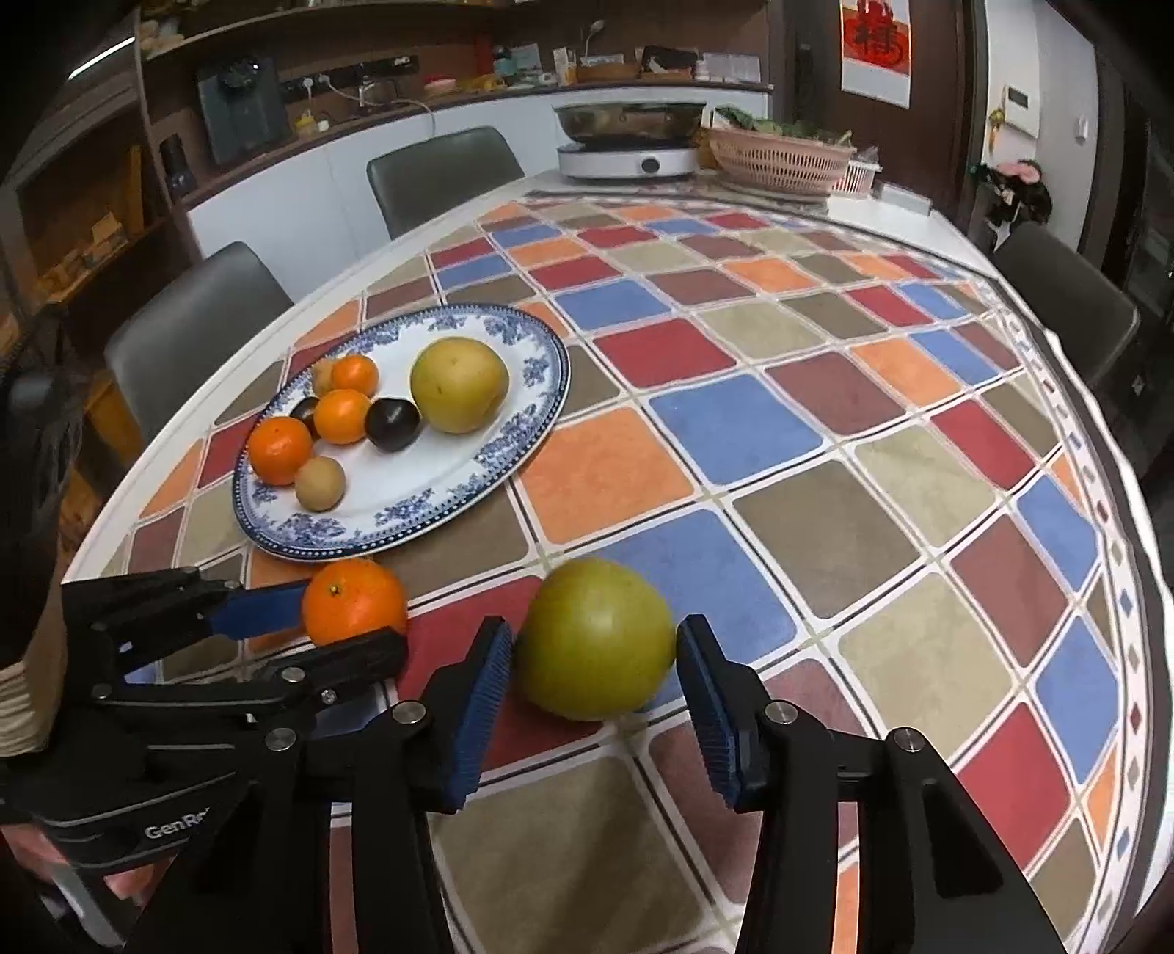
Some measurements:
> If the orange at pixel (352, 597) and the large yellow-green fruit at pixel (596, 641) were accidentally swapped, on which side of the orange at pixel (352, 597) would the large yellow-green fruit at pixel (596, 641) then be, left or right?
left
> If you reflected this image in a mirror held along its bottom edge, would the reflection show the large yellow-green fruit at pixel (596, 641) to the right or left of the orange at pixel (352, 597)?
right
